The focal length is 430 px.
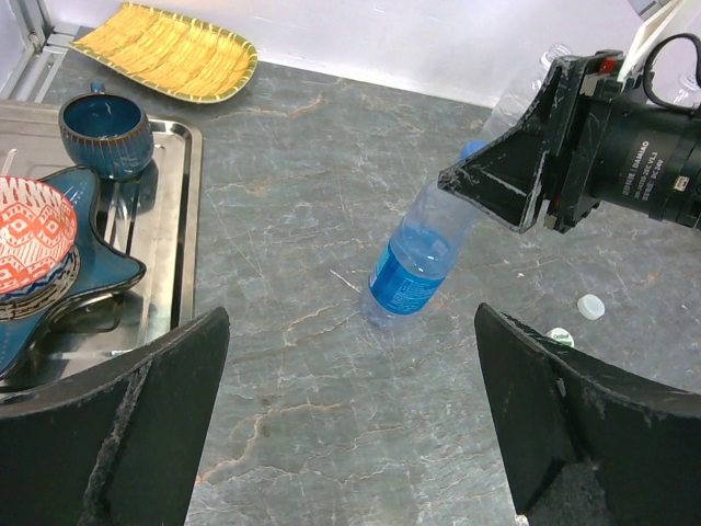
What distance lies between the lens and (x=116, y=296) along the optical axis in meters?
0.404

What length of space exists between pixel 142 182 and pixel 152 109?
126mm

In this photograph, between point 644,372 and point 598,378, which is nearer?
point 598,378

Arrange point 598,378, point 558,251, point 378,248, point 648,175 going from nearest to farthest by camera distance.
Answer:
point 598,378, point 648,175, point 378,248, point 558,251

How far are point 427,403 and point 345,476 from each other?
109 millimetres

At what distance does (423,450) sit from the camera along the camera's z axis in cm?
40.3

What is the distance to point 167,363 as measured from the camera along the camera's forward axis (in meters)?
0.101

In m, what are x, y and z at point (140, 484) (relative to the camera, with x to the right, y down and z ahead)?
(-0.045, 0.046, 0.088)

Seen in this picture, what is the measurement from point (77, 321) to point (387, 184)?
389 mm

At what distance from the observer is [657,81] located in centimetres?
77.7

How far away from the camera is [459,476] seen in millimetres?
399

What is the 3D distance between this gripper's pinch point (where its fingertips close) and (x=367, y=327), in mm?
313

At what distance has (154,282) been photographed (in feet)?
1.382

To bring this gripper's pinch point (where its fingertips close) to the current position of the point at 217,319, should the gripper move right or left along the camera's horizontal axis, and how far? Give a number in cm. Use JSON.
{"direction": "left", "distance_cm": 4.3}

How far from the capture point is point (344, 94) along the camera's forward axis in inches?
26.21

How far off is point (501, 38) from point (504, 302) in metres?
0.445

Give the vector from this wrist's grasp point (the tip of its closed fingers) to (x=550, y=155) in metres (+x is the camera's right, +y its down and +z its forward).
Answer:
(0.112, -0.081, 0.093)

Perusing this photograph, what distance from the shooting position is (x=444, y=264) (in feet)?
1.204

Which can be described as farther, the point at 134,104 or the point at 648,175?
the point at 134,104

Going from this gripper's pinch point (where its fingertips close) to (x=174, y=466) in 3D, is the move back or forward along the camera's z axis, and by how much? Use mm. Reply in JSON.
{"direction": "back", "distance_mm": 44}

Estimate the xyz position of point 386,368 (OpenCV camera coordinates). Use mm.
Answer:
(30, 106, 438)

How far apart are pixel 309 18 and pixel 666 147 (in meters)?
0.568

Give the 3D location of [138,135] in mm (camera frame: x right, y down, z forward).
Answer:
(-229, -135, 445)

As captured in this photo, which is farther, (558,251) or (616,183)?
(558,251)

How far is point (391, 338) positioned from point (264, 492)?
0.191 metres

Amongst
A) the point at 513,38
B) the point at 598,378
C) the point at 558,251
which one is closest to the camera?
the point at 598,378

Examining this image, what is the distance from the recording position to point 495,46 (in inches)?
27.40
